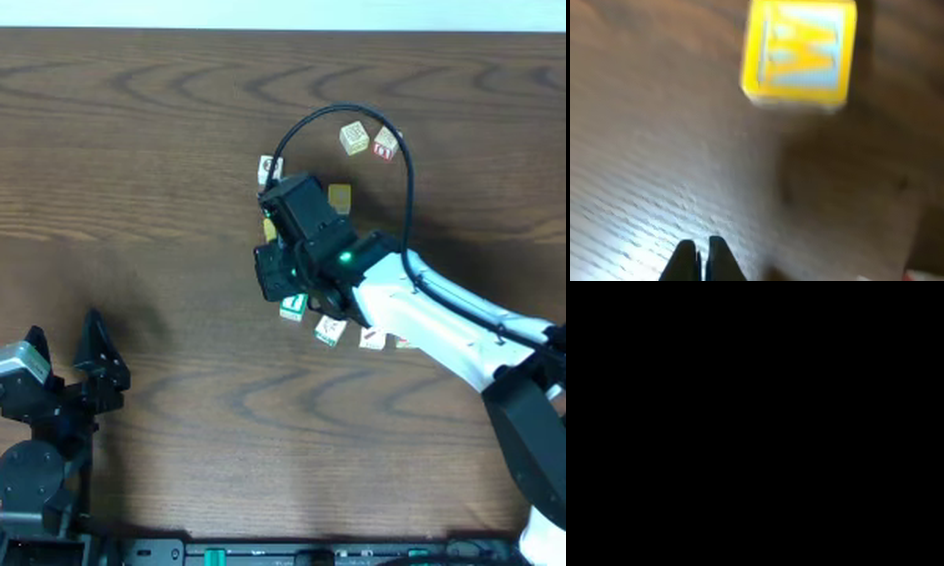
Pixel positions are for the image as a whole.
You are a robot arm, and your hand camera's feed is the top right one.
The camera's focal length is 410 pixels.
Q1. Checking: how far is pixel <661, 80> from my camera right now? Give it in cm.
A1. around 15.2 centimetres

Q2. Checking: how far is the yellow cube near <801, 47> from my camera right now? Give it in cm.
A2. around 11.9 centimetres

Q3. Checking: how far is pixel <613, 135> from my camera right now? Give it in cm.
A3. around 15.3 centimetres

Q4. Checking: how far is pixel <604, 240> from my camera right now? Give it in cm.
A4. around 15.3 centimetres

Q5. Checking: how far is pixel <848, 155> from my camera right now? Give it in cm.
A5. around 14.8 centimetres

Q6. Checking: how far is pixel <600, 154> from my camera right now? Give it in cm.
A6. around 15.4 centimetres

